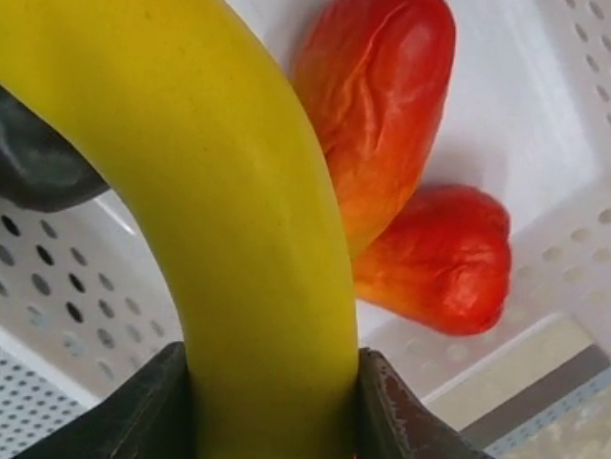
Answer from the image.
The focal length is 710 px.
**So how far away from us is the spot at (x=320, y=78) in this picture (cm)? No need to be exact. Say it as you would aloud.**
twenty-two centimetres

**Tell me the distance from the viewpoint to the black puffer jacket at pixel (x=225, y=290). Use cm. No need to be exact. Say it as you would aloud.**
not found

**Range to the spot at (x=35, y=264) (cm)? No need to be exact. Say it as you would aloud.**
twenty-two centimetres

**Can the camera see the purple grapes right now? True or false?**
false

**the spot at (x=520, y=37) or the yellow banana at pixel (x=230, y=224) nearer to camera**
the yellow banana at pixel (x=230, y=224)

